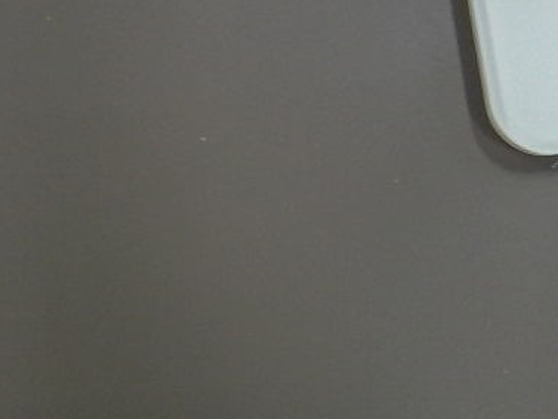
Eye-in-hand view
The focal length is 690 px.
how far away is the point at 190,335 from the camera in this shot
Roughly 39.6 cm from the viewpoint.
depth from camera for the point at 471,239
43.1 cm, roughly.
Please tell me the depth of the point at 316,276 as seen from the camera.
The depth is 41.3 cm.
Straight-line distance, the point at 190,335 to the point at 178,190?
Roughly 8.6 cm.
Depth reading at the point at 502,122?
Depth: 44.5 cm.
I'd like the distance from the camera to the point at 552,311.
It's about 43.2 cm away.
